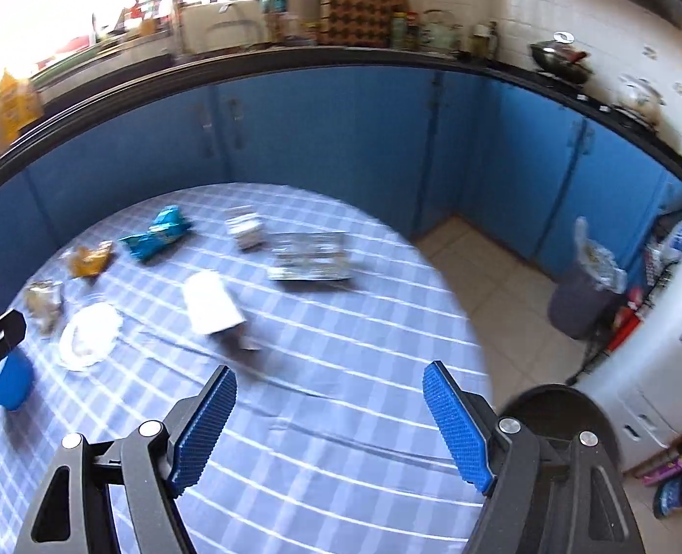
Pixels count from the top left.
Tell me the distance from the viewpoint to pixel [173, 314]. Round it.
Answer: roughly 24 cm
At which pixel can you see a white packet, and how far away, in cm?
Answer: [212, 305], 21 cm
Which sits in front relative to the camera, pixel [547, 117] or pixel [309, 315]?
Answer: pixel [309, 315]
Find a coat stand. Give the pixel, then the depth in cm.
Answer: There isn't a coat stand in this view.
